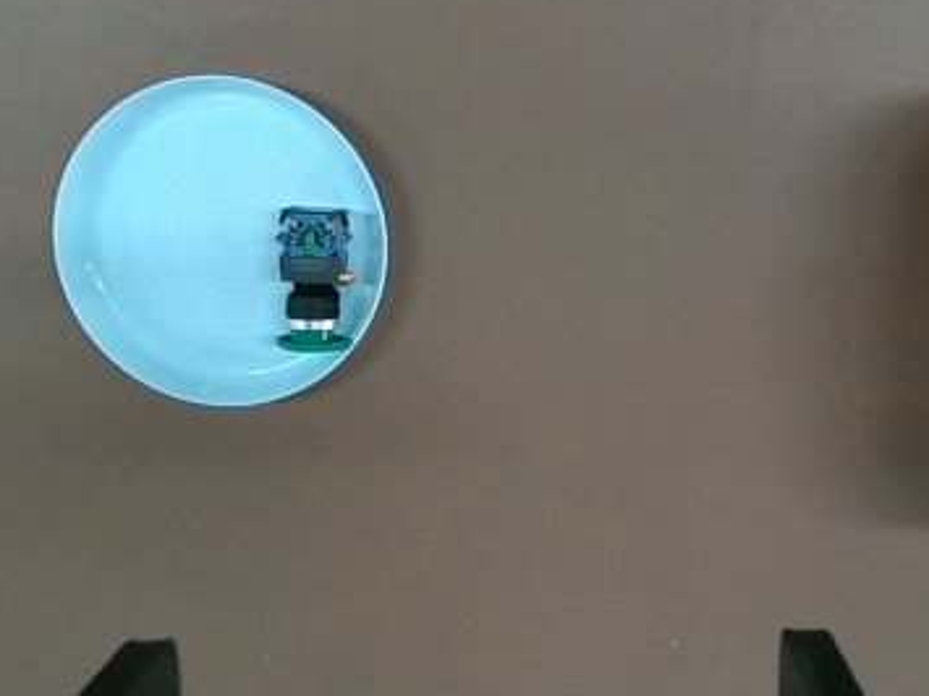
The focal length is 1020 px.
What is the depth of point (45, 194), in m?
0.570
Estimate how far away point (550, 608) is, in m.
0.613
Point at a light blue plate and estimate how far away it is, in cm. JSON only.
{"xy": [179, 184], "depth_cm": 56.6}
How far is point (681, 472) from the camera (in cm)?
59.8
